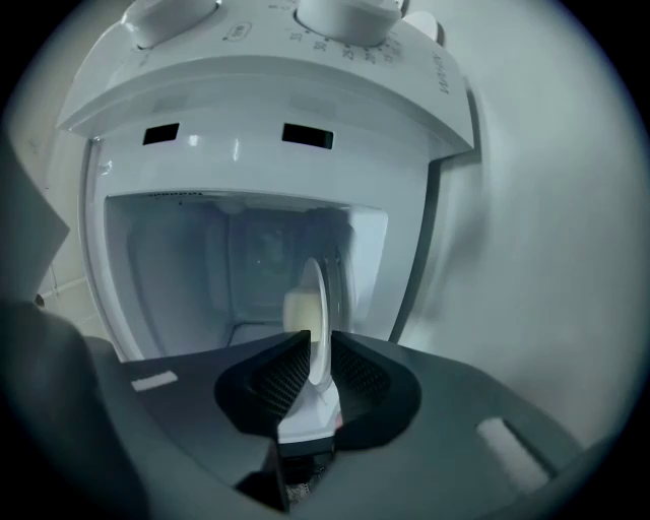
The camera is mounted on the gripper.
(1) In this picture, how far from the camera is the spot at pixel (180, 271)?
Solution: 18.4 centimeters, roughly.
